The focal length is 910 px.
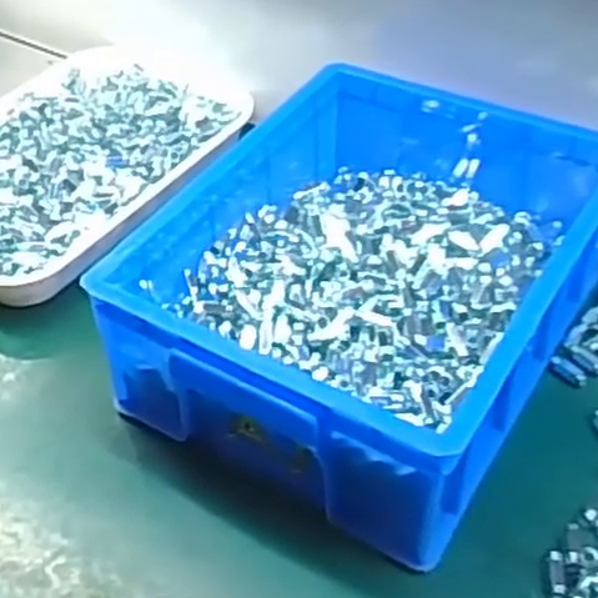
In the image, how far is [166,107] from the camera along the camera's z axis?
0.882 m

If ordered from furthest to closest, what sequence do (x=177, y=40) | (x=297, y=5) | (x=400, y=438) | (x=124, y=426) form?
(x=177, y=40) → (x=297, y=5) → (x=124, y=426) → (x=400, y=438)

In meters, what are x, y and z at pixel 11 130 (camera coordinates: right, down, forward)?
(-0.279, -0.164, 0.852)

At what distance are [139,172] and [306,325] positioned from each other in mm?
276

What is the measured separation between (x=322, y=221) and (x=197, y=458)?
196 millimetres

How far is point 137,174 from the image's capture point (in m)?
0.816

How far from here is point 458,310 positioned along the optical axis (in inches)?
25.40

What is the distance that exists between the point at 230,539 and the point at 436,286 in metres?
0.228

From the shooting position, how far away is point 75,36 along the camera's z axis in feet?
3.528

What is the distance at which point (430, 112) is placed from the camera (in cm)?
82.5

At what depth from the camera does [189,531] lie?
1.945 feet

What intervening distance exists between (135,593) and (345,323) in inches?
8.74

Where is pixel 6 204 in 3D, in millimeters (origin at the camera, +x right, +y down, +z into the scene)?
(-258, -84, 777)

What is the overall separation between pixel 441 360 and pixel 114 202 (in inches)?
13.26

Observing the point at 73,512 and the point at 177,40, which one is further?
the point at 177,40

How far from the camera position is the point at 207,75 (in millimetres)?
959

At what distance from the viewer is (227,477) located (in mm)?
635

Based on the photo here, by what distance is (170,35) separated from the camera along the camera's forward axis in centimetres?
98.2

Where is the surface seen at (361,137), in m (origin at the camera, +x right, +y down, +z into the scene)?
(0.055, -0.143, 0.807)

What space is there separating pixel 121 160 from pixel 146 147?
0.028 m

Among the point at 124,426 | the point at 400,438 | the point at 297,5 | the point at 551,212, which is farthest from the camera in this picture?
the point at 297,5

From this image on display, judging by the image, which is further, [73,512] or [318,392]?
[73,512]

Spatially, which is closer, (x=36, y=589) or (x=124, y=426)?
(x=36, y=589)
